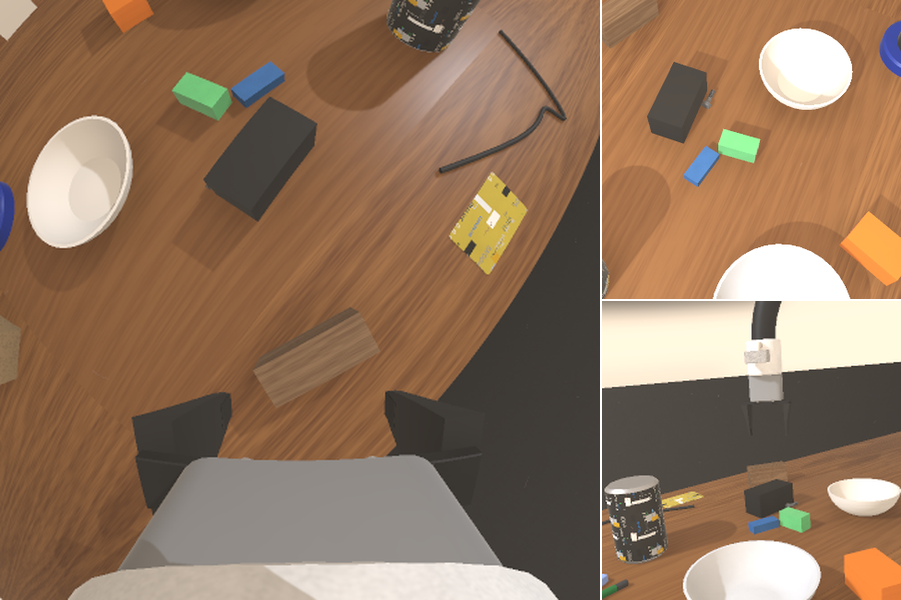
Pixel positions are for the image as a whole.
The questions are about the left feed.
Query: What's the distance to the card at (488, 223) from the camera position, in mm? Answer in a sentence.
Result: From the viewpoint of this photo, the card at (488, 223) is 262 mm away.
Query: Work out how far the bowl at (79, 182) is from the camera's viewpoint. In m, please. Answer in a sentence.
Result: The bowl at (79, 182) lies at roughly 0.25 m from the camera.
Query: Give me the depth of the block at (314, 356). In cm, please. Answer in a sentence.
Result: Seen from the camera, the block at (314, 356) lies at a depth of 22 cm.
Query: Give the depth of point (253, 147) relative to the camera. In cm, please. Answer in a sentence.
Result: Point (253, 147) is at a depth of 22 cm.
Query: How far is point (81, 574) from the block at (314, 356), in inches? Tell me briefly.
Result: Straight-line distance, point (81, 574) to the block at (314, 356): 20 in.
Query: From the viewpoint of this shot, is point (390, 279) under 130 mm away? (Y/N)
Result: N
